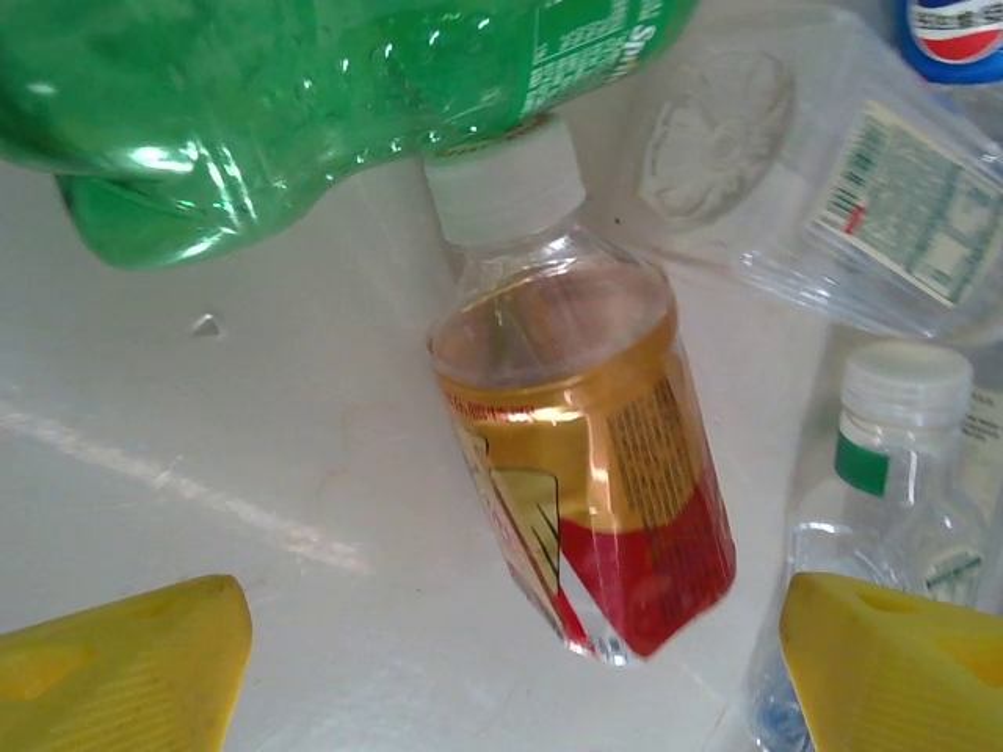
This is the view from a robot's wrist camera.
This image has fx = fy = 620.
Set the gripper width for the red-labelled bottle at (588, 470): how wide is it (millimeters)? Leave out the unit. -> 54
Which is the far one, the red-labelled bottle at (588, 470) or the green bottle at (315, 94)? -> red-labelled bottle
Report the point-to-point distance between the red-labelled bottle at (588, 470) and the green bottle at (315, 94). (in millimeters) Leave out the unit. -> 84
